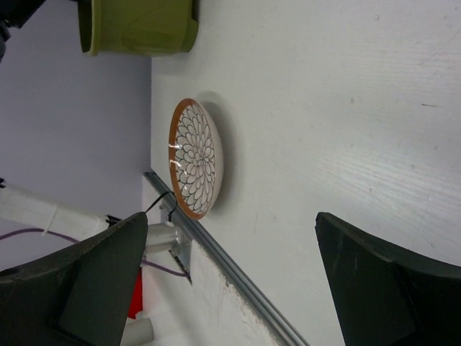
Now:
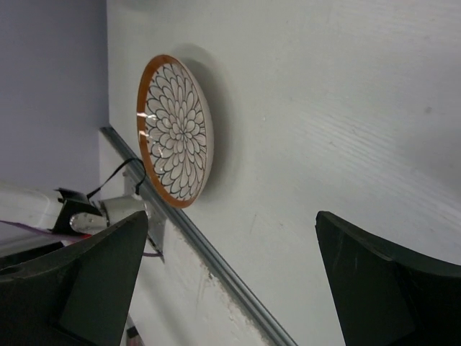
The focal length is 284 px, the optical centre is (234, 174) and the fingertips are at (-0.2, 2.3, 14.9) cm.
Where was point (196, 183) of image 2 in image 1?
[211, 197]
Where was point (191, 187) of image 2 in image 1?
[208, 202]
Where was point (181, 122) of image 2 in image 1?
[201, 150]
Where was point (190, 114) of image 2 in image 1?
[207, 143]
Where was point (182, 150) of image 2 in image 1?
[202, 173]
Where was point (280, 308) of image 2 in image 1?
[282, 300]
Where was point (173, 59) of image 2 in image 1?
[193, 101]
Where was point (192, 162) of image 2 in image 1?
[210, 181]
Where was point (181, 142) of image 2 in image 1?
[201, 167]
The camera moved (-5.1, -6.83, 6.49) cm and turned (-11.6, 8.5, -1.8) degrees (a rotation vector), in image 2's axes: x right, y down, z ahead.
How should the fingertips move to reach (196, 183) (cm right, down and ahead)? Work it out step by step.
In image 1: (211, 197)
Lens distortion: small
With the camera's turn undone = (211, 197) rotated by (11.6, -8.5, 1.8) degrees = (168, 138)
Shift in y = 138 − 183 = -45 px
Pixels from centre = 138 − 174 = -36 px
Depth = (focal length × move down − pixels from centre × move ahead) / shift = (284 × (-6.83) − (-36) × 6.49) / (-45) = (-1939.72 − (-233.64)) / (-45) = -1706.08 / (-45) = 37.9 cm
Right of the camera = (x − centre x) × depth / focal length = (196 − 234) × 37.9 / 284 = -5.1 cm
Down from the camera = (y − centre y) × depth / focal length = (183 − 174) × 37.9 / 284 = 1.2 cm
Offset = (right, down, depth) − fingertips = (-5.1, 1.2, 37.9) − (-0.2, 2.3, 14.9) = (-4.9, -1.1, 23.0) cm
Between the fingers? no
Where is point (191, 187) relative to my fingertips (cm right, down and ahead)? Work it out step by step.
In image 1: (208, 202)
Lens distortion: small
With the camera's turn undone = (208, 202) rotated by (11.6, -8.5, 1.8) degrees = (164, 143)
Shift in y = 143 − 187 = -44 px
Pixels from centre = 143 − 174 = -31 px
Depth = (focal length × move down − pixels from centre × move ahead) / shift = (284 × (-6.83) − (-31) × 6.49) / (-44) = (-1939.72 − (-201.19)) / (-44) = -1738.53 / (-44) = 39.5 cm
Right of the camera ≈ -5.8 cm
Down from the camera ≈ 1.7 cm
Offset = (right, down, depth) − fingertips = (-5.8, 1.7, 39.5) − (-0.2, 2.3, 14.9) = (-5.6, -0.6, 24.6) cm
Between the fingers? no
